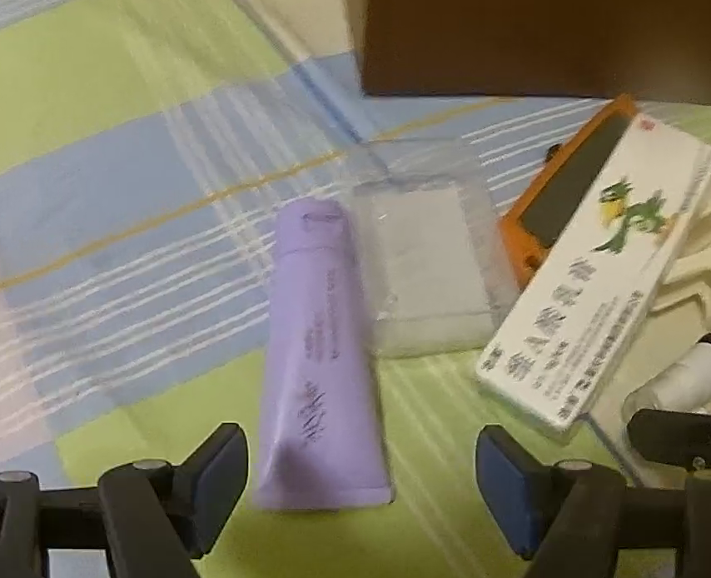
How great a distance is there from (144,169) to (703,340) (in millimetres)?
250

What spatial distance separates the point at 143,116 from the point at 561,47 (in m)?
0.214

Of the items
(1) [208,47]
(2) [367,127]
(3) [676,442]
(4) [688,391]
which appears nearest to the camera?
(3) [676,442]

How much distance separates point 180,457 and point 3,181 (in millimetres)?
169

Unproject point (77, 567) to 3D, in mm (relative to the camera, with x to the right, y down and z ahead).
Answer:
(-91, 90, 173)

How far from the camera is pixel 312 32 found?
338mm

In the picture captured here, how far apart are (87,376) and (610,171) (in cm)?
21.1

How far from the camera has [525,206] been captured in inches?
9.93

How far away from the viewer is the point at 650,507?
0.088 meters

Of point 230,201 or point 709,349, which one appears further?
point 230,201

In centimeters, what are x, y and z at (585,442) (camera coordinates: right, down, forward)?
(8.5, 5.7, 21.4)

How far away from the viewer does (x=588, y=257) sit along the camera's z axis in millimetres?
207

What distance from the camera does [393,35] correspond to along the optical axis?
0.894 ft

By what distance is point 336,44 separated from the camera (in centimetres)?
33.1

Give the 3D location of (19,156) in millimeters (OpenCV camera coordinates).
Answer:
(-169, -66, 276)

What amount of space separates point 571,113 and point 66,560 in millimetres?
310

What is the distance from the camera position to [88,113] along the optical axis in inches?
11.59

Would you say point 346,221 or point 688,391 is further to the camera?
point 346,221

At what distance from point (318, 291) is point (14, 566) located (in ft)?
0.525

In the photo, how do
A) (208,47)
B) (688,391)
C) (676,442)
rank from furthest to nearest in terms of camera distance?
(208,47), (688,391), (676,442)

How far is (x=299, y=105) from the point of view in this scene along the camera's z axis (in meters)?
0.303

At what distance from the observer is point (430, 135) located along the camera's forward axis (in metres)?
0.296

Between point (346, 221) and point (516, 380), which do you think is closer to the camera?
point (516, 380)
